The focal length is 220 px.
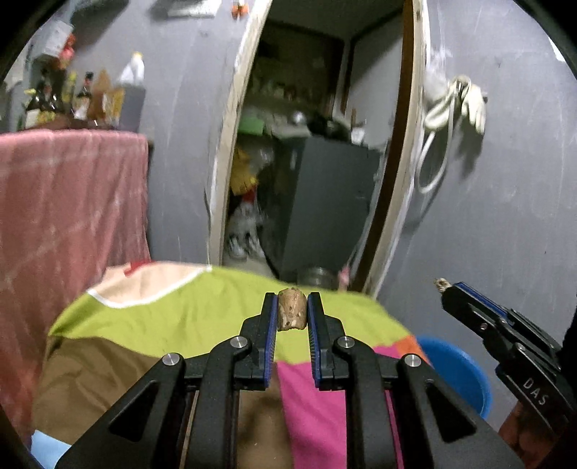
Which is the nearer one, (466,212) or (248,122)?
(466,212)

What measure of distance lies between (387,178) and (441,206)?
0.27m

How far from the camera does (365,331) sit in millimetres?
274

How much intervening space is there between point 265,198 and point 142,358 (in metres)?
1.48

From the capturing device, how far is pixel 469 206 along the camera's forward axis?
1.990 feet

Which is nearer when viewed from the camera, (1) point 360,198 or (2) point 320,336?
(2) point 320,336

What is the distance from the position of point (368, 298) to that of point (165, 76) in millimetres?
795

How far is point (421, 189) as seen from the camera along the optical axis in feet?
2.36

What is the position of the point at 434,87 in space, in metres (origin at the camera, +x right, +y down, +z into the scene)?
(0.567, -0.614, 0.563)

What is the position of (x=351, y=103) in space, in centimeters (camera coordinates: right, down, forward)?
(49.7, -113.0, 148.4)

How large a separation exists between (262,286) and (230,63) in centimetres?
64.1

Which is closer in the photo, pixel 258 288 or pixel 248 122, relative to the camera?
pixel 258 288

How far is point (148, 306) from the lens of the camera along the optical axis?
24.4cm

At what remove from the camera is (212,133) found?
570 mm

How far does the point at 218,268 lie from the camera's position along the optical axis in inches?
15.29

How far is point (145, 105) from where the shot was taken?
45.8 cm

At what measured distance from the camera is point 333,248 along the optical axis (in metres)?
1.26

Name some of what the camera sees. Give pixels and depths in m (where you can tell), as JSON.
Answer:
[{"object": "pink-draped counter", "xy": [69, 202]}, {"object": "open doorway", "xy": [310, 152], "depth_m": 1.004}, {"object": "white cord", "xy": [440, 123]}, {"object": "blue bucket", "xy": [458, 372], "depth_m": 0.341}]
